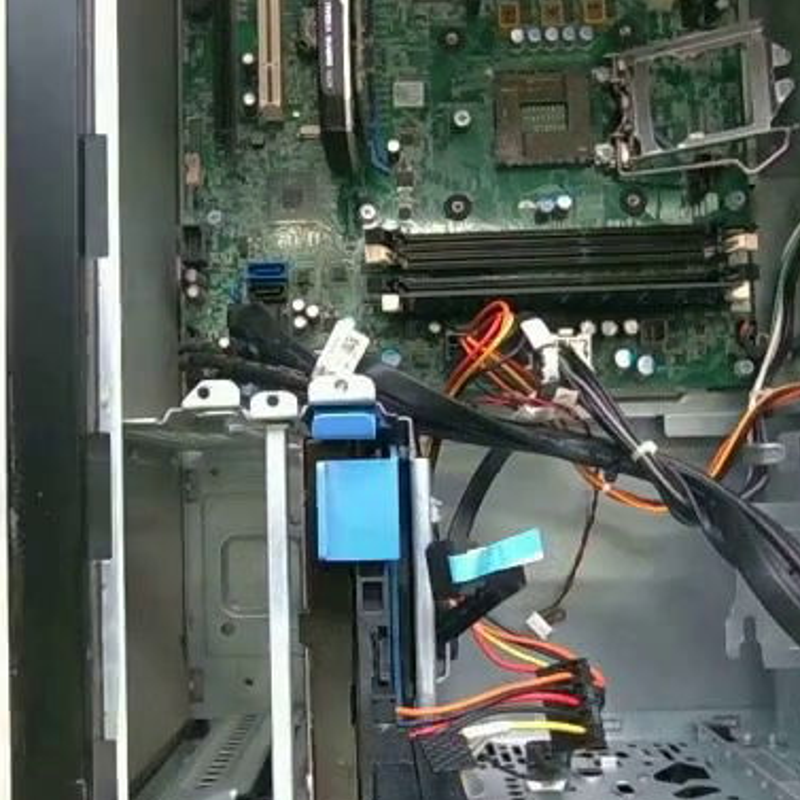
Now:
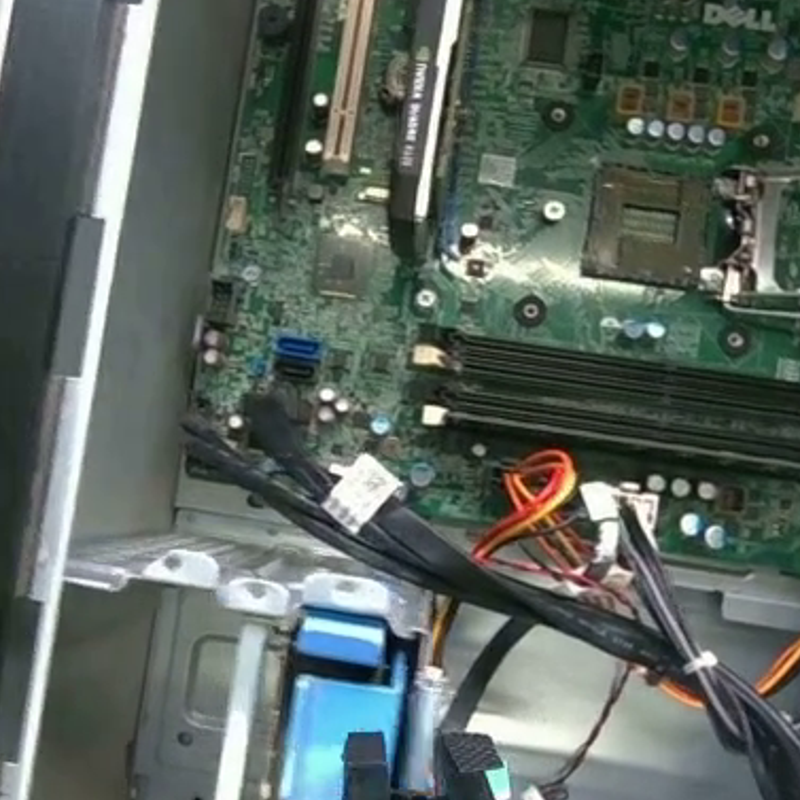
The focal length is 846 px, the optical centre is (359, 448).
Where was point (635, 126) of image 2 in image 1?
[517, 35]
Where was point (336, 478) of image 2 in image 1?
[318, 354]
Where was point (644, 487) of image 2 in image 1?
[577, 331]
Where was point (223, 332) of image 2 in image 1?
[200, 270]
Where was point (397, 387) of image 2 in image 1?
[356, 290]
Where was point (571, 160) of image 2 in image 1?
[470, 74]
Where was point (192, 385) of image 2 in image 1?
[179, 321]
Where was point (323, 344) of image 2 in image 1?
[287, 265]
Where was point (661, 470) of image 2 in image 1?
[590, 316]
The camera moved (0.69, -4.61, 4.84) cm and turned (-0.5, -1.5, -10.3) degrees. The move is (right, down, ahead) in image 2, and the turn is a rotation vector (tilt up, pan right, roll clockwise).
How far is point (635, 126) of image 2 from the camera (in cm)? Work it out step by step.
In image 1: (517, 35)
Lens distortion: small
Corrected for the turn = (517, 35) rotated by (0.5, 1.5, 10.3) degrees = (614, 61)
Shift in y = 61 − 126 = -65 px
Pixels from centre = 61 − 448 = -387 px
Depth = (focal length × move down − pixels from centre × move ahead) / shift = (846 × (-4.61) − (-387) × 4.84) / (-65) = (-3900.06 − (-1873.08)) / (-65) = -2026.98 / (-65) = 31.2 cm
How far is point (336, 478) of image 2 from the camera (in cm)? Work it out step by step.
In image 1: (318, 354)
Lens distortion: small
Corrected for the turn = (318, 354) rotated by (0.5, 1.5, 10.3) degrees = (358, 343)
Shift in y = 343 − 478 = -135 px
Pixels from centre = 343 − 448 = -105 px
Depth = (focal length × move down − pixels from centre × move ahead) / shift = (846 × (-4.61) − (-105) × 4.84) / (-135) = (-3900.06 − (-508.2)) / (-135) = -3391.86 / (-135) = 25.1 cm
